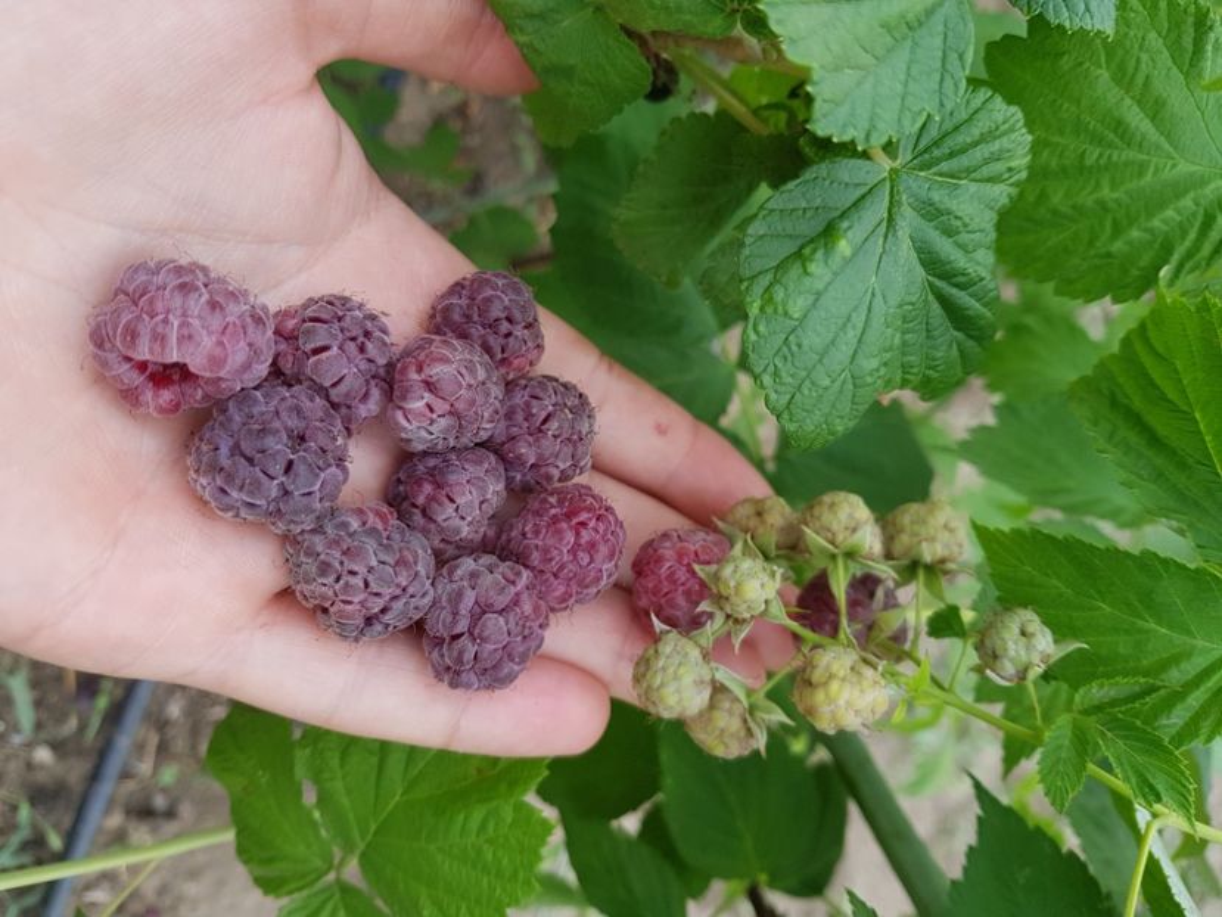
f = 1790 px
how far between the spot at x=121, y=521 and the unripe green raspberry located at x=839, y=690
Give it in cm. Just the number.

10.6

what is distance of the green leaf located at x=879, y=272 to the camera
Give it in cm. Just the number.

24.5

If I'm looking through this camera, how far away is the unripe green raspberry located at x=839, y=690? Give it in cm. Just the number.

23.4

